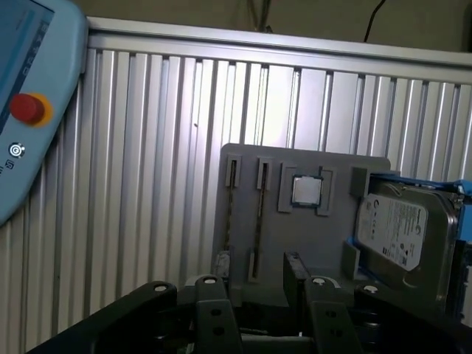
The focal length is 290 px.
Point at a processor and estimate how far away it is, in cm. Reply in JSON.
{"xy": [305, 192], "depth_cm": 34.2}
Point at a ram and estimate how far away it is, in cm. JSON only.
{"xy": [259, 214], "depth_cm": 35.1}
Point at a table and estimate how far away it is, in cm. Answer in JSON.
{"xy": [147, 147], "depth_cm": 35.5}
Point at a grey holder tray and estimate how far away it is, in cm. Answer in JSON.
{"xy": [276, 247], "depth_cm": 35.7}
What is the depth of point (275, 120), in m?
0.35
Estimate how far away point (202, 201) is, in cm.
36.2
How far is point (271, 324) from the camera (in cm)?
30.0
